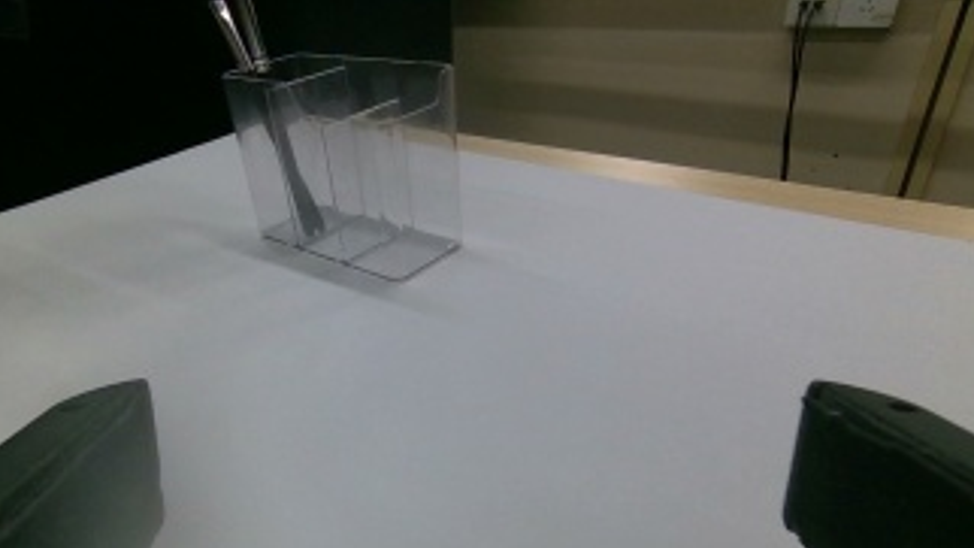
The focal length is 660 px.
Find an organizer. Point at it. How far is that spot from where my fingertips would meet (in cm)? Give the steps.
Where the fingertips would meet: pixel (465, 397), depth ≈ 11.2 cm
Organizer: pixel (340, 119), depth ≈ 32.2 cm
Forward = object depth - fingertip depth = 32.2 - 11.2 = 21.0 cm
Right of the fingertips ≈ -4.5 cm
Down from the fingertips ≈ -12.4 cm
Distance = √(forward² + right² + down²) = √(21.0² + (-4.5)² + (-12.4)²) = 24.8 cm
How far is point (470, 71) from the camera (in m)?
1.640
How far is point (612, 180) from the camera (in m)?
0.450
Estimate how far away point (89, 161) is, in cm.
89.9
